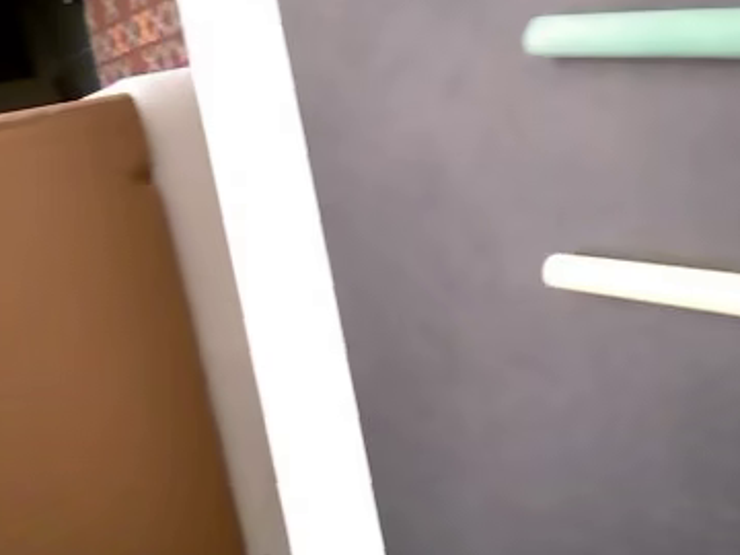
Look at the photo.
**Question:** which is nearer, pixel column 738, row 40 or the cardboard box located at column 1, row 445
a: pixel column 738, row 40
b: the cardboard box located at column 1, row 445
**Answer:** a

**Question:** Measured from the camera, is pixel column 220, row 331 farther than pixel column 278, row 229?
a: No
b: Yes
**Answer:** b

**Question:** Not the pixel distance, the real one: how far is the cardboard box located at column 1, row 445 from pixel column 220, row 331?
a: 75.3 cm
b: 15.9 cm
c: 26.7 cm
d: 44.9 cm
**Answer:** b

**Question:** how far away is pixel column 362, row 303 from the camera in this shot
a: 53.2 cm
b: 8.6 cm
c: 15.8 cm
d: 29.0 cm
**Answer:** d

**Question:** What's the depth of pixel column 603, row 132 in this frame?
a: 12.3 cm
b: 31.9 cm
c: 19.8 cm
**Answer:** c

